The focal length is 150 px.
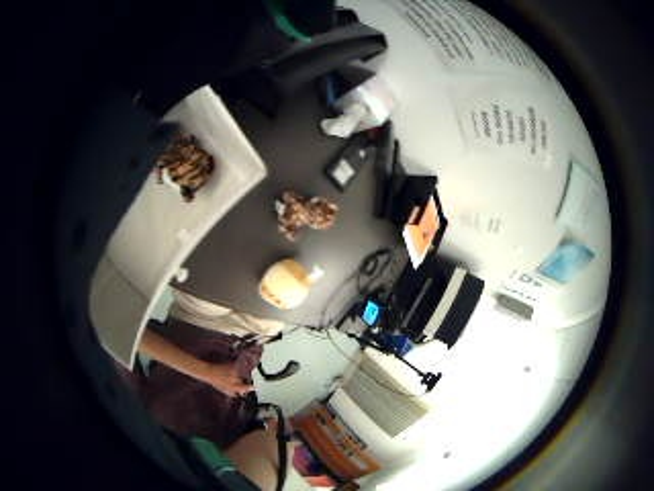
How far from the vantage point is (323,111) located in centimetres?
35.6

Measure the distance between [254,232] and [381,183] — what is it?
0.451 metres

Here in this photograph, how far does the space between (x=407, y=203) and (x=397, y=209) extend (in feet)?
0.145

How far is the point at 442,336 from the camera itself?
689 mm

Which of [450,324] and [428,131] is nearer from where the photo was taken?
[428,131]

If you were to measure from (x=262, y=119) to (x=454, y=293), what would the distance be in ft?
4.010

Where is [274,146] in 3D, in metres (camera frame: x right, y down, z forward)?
(-0.134, -0.212, 0.317)

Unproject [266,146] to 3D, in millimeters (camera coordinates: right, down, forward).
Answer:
(-150, -208, 307)

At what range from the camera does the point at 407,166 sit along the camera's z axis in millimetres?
559

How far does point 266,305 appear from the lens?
386 mm

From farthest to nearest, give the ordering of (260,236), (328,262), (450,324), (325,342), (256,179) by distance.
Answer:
(325,342), (450,324), (328,262), (260,236), (256,179)

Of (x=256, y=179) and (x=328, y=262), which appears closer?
(x=256, y=179)

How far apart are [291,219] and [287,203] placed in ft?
0.116

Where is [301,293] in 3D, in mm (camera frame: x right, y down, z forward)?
(-65, 123, 318)

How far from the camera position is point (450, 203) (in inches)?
22.58

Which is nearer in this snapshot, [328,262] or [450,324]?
[328,262]

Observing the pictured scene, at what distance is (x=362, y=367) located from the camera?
2.069 metres

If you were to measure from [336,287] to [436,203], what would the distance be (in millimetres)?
581

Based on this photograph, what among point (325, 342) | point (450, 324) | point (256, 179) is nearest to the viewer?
point (256, 179)

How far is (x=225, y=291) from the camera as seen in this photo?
1.035ft

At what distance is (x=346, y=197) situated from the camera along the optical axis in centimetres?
46.3

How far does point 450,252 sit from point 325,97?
1.120m

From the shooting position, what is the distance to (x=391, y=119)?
408 mm
